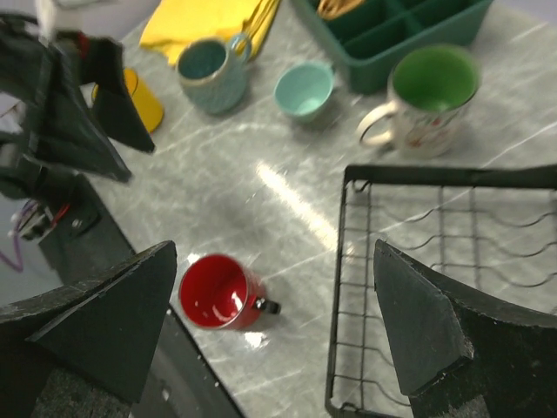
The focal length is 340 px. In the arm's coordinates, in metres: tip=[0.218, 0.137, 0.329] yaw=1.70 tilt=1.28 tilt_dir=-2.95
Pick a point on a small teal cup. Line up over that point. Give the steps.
Small teal cup: at (305, 87)
Spot straight below the gripper: (334, 310)
Error right in the picture ≈ -0.031 m
Error up in the picture ≈ 0.346 m
Picture right, in the arm's axes = (cos(yaw), sin(yaw)) = (cos(1.70), sin(1.70)) = (-0.129, 0.992)
Picture up, in the arm's axes = (-sin(yaw), cos(yaw)) = (-0.992, -0.129)
Move = error right * picture right + error up * picture up = -0.031 * (-0.129, 0.992) + 0.346 * (-0.992, -0.129) = (-0.339, -0.075) m
Target = tip + move = (0.218, 0.137) + (-0.339, -0.075) = (-0.121, 0.062) m
Length of the move = sqrt((-0.339)^2 + (-0.075)^2) = 0.347 m
Lined up already (within 0.02 m)? 0.347 >= 0.02, so no
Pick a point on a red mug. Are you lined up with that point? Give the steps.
Red mug: at (223, 296)
Spot straight below the gripper: (334, 310)
Error right in the picture ≈ -0.153 m
Error up in the picture ≈ 0.026 m
Picture right, in the arm's axes = (cos(yaw), sin(yaw)) = (cos(1.70), sin(1.70)) = (-0.129, 0.992)
Picture up, in the arm's axes = (-sin(yaw), cos(yaw)) = (-0.992, -0.129)
Move = error right * picture right + error up * picture up = -0.153 * (-0.129, 0.992) + 0.026 * (-0.992, -0.129) = (-0.006, -0.155) m
Target = tip + move = (0.218, 0.137) + (-0.006, -0.155) = (0.212, -0.018) m
Length of the move = sqrt((-0.006)^2 + (-0.155)^2) = 0.155 m
Lined up (within 0.02 m)? 0.155 >= 0.02, so no
